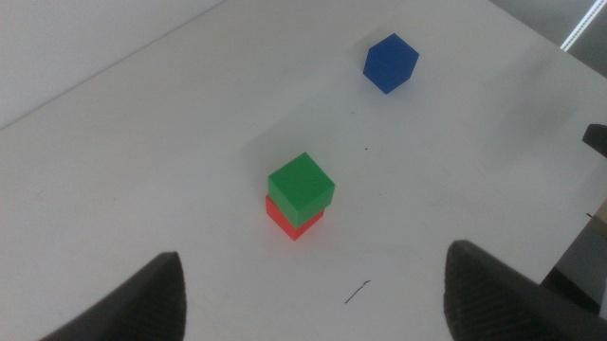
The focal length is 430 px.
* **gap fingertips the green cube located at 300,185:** 30 cm
